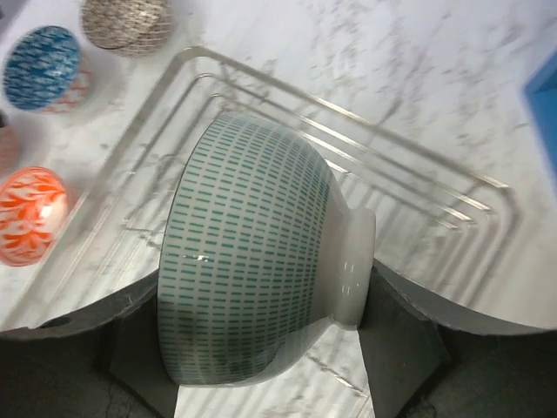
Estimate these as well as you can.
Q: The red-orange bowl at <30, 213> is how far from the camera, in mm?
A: 423 millimeters.
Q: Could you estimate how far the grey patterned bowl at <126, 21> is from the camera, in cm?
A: 45.7 centimeters.
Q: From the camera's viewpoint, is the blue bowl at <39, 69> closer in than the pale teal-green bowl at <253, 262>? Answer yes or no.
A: No.
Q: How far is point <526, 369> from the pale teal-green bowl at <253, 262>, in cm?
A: 6.3 centimeters.
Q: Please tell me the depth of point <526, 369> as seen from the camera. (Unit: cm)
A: 4.8 centimeters.
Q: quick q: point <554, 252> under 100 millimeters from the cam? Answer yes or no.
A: No.
